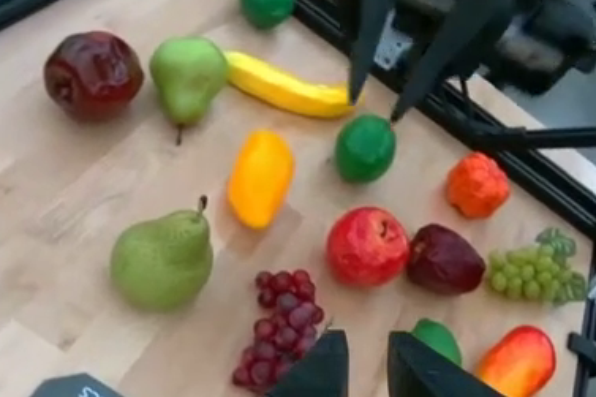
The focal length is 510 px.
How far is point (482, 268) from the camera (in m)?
0.551
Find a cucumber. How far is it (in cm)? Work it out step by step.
Pixel: (274, 11)
Opposite edges: (241, 4), (293, 4)
Size in the image = 293 - 241 = 52 px
Actual size ≈ 6.5 cm
Distance from the camera = focal length × actual size / size in the image = 510 × 6.5 / 52 = 63.8 cm
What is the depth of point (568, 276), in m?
0.614
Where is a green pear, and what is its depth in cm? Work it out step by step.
Pixel: (162, 255)
Opposite edges: (114, 282), (209, 244)
Size in the image = √((209 - 114)² + (282 - 244)²) = 102 px
Actual size ≈ 8.0 cm
Distance from the camera = focal length × actual size / size in the image = 510 × 8.0 / 102 = 40.0 cm
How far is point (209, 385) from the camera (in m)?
0.421
